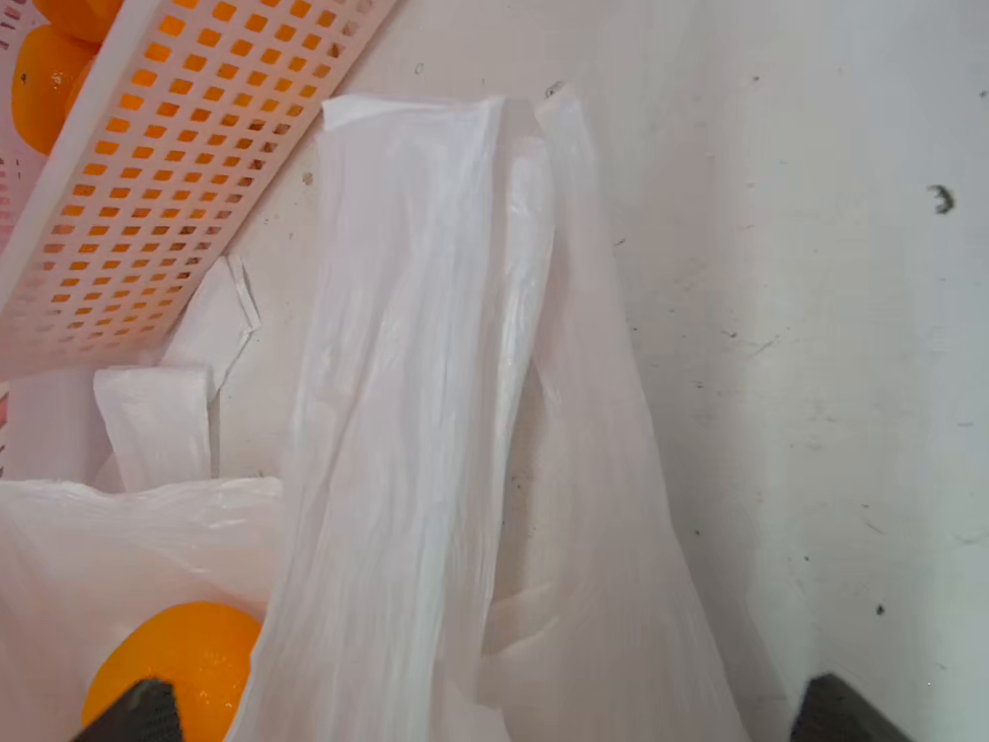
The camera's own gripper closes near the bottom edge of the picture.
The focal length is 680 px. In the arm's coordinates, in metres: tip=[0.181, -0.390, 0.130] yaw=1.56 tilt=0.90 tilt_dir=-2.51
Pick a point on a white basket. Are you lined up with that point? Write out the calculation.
White basket: at (57, 255)
Spot straight below the gripper: (730, 610)
Gap right in the picture: about -0.219 m
Gap up in the picture: about 0.114 m
Picture right, in the arm's axes = (cos(yaw), sin(yaw)) = (cos(1.56), sin(1.56)) = (0.011, 1.000)
Picture up, in the arm's axes = (-sin(yaw), cos(yaw)) = (-1.000, 0.011)
Move = gap right * picture right + gap up * picture up = -0.219 * (0.011, 1.000) + 0.114 * (-1.000, 0.011) = (-0.116, -0.218) m
Target = tip + move = (0.181, -0.390) + (-0.116, -0.218) = (0.065, -0.608) m
Length of the move = sqrt((-0.116)^2 + (-0.218)^2) = 0.247 m
Lined up (within 0.02 m)? 0.247 >= 0.02, so no
